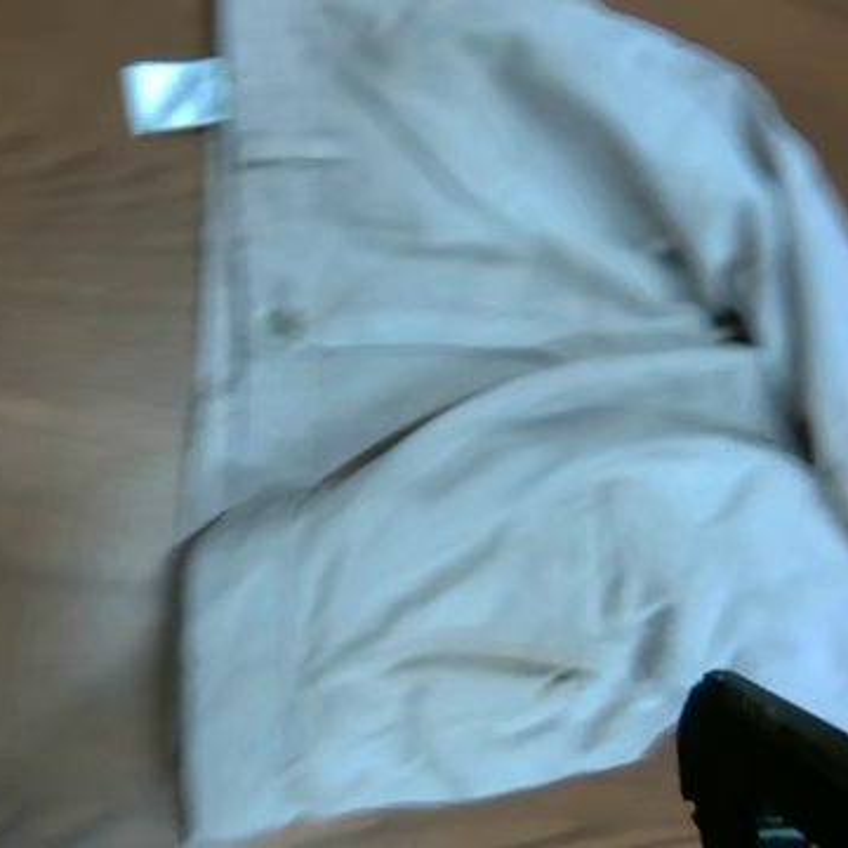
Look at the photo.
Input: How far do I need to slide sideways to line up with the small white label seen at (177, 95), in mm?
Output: 73 millimetres to the left
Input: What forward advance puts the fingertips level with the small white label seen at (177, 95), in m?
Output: 0.336 metres
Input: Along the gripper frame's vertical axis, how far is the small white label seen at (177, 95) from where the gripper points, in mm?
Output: 53 millimetres up
